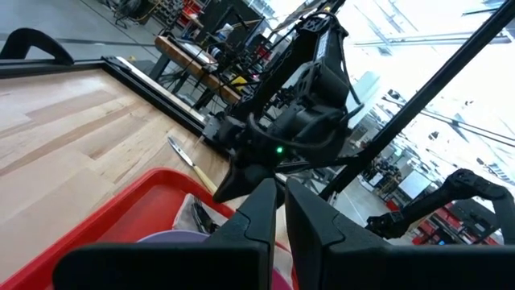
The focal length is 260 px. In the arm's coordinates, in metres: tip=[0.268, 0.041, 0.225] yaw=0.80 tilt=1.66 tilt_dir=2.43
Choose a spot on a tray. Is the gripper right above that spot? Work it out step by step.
Tray: at (137, 214)
Going straight down, the gripper lands: below the image
Gap right in the image ≈ -0.068 m
Gap up in the image ≈ 0.225 m
Image right, in the arm's axes = (cos(yaw), sin(yaw)) = (cos(0.80), sin(0.80)) = (0.697, 0.717)
Image up, in the arm's axes = (-sin(yaw), cos(yaw)) = (-0.717, 0.697)
Move = gap right × image right + gap up × image up = -0.068 × (0.697, 0.717) + 0.225 × (-0.717, 0.697) = (-0.209, 0.108) m
New position = tip + move = (0.268, 0.041) + (-0.209, 0.108) = (0.059, 0.149) m
Length of the move = √((-0.209)² + 0.108²) = 0.235 m
Lined up (within 0.02 m)? 0.235 ≥ 0.02, so no
